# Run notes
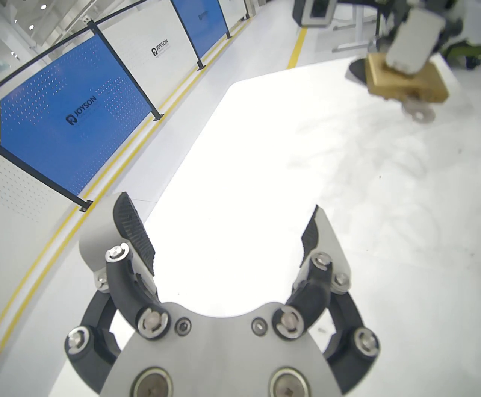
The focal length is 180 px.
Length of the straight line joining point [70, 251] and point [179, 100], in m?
2.24 m.
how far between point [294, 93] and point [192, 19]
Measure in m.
3.52 m.
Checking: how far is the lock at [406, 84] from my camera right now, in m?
0.11 m.
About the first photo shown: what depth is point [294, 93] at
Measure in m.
0.48 m.
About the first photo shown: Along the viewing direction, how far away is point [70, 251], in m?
1.51 m.
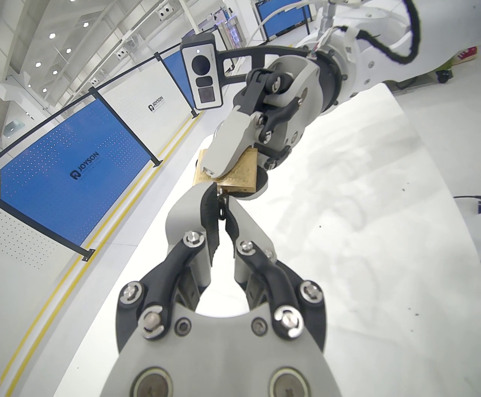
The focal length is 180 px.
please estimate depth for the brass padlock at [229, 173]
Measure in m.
0.12 m.
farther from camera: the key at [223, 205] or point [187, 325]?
The key at [223, 205].
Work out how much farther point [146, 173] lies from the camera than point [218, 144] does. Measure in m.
2.44 m.
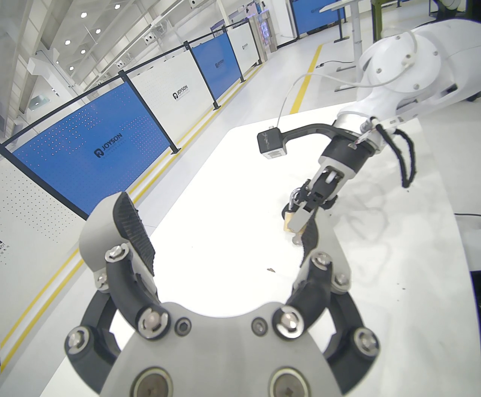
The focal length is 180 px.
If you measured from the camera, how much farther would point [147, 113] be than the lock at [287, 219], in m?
2.04 m.
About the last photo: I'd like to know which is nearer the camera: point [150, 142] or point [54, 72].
Point [150, 142].
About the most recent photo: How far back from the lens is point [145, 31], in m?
4.16 m.
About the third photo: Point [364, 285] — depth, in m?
0.23 m.
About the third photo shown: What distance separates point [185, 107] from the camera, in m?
2.87 m.
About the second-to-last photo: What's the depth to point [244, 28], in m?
4.18 m.
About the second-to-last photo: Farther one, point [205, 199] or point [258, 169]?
Point [258, 169].
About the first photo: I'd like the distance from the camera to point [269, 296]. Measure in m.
0.23 m.
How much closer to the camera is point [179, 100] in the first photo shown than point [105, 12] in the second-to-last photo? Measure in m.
1.18 m.
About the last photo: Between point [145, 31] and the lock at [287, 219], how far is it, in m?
6.11 m.
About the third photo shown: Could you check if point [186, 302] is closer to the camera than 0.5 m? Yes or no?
Yes.
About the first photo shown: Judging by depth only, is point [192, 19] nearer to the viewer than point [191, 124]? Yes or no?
No.
